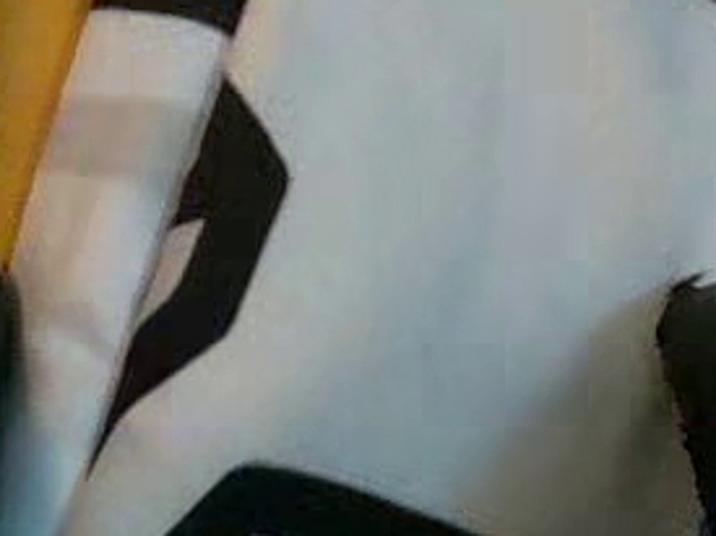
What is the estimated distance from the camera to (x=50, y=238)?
0.317 ft

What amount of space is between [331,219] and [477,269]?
0.015m

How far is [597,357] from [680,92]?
0.097 ft

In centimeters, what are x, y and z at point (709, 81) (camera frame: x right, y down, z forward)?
(3.7, -2.0, 11.3)

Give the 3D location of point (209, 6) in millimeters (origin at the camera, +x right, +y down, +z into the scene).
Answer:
(-14, -25, 99)

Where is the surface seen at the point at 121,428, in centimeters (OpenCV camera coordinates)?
(-2.1, 1.4, 9.3)

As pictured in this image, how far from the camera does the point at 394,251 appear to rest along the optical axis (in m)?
0.099

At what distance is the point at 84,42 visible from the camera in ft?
0.325

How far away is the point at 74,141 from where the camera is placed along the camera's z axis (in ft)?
0.321

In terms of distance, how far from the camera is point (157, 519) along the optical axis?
0.300 feet

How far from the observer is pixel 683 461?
0.349ft

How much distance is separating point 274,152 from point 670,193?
0.134 feet

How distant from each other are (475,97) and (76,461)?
0.167ft

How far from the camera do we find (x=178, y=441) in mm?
92

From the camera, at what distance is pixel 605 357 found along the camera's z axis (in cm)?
10.5

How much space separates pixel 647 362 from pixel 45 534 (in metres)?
0.059

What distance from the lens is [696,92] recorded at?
0.369ft

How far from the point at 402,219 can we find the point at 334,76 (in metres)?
0.015
